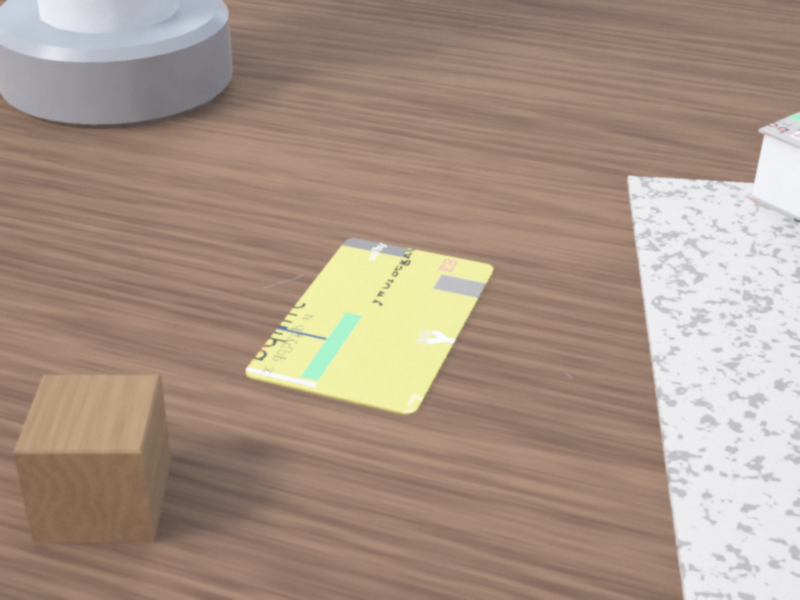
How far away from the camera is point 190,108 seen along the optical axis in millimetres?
499

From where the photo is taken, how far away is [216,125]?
0.496m

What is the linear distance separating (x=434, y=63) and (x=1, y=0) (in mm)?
237

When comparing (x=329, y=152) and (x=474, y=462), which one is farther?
(x=329, y=152)

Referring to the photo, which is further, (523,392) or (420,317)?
(420,317)

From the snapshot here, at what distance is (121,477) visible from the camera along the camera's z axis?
0.282m

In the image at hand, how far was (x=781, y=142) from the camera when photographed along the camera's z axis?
1.398 feet

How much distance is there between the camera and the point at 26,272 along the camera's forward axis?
398 millimetres

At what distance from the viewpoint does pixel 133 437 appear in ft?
0.926

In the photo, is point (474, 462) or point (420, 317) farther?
point (420, 317)

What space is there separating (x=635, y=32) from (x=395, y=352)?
300 millimetres

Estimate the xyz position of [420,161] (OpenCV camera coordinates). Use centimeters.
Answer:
(0.8, -5.5, 47.1)

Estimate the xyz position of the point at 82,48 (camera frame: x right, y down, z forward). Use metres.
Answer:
(-0.127, -0.100, 0.472)

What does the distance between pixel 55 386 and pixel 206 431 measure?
0.049 metres

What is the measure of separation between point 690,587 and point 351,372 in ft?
0.392

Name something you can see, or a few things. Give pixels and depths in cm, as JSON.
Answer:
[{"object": "cube", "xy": [94, 458], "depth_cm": 27.9}]

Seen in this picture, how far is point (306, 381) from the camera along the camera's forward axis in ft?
1.146

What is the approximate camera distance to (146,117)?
48.9cm
